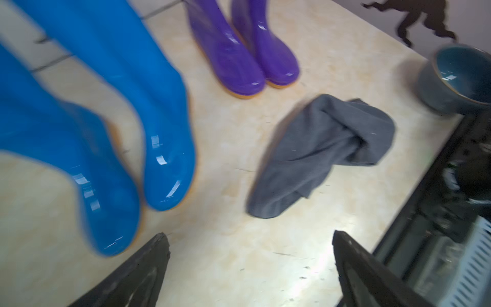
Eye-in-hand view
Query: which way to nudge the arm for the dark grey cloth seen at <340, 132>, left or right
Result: right
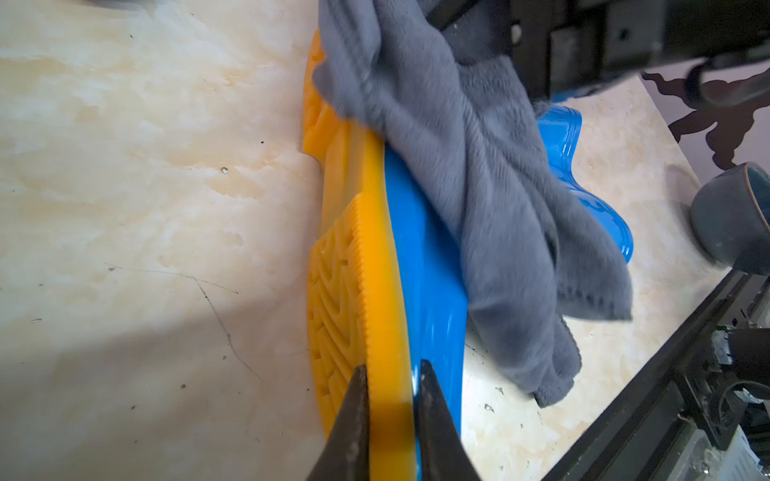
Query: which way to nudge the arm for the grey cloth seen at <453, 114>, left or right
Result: right
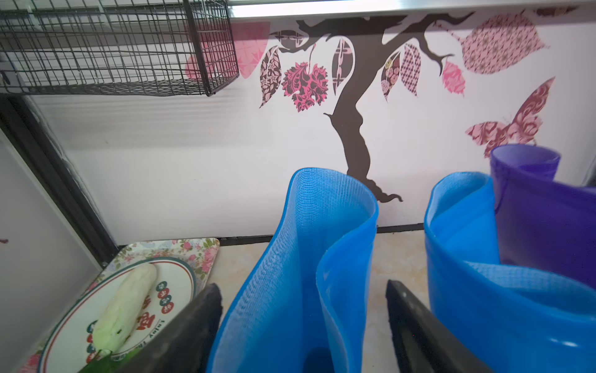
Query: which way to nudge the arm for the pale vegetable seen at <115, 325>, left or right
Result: left
